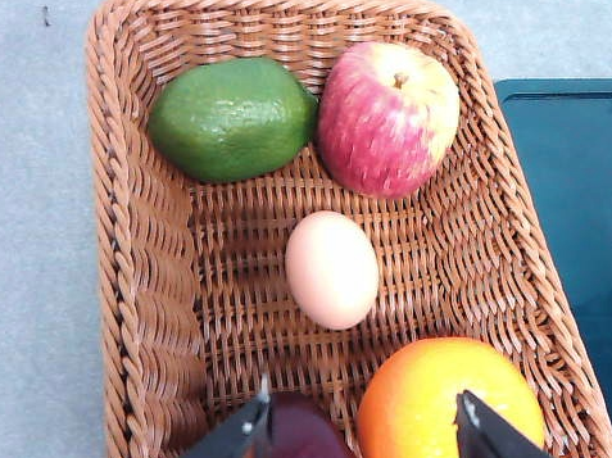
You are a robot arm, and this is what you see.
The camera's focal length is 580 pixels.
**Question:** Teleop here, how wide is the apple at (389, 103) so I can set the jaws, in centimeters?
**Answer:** About 7 centimeters

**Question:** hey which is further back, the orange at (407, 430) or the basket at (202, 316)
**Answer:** The basket

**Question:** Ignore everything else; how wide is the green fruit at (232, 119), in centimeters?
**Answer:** About 5 centimeters

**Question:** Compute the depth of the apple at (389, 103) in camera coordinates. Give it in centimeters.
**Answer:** About 27 centimeters

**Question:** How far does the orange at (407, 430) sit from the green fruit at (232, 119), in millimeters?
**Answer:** About 158 millimeters

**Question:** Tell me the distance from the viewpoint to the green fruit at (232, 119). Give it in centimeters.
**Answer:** About 27 centimeters

